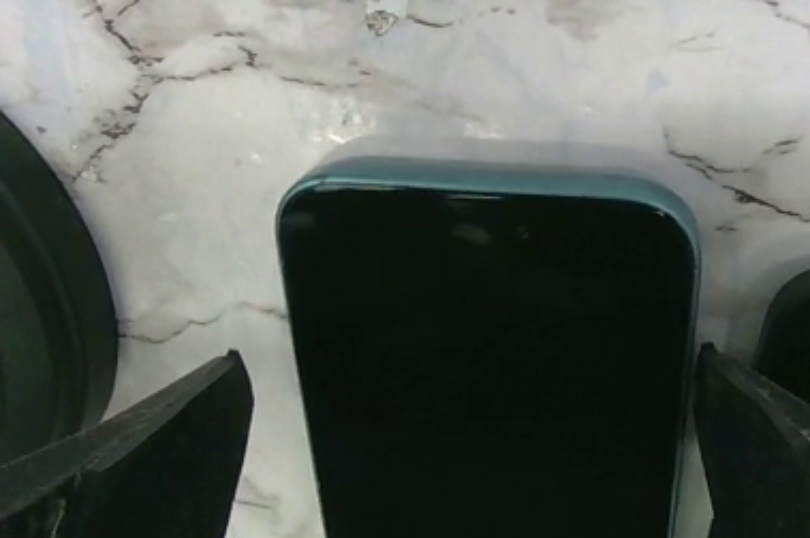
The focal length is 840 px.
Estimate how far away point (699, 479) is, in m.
0.161
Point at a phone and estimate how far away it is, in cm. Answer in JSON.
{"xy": [492, 317], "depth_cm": 14.1}
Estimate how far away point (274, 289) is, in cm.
16.0
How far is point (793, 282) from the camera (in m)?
0.133
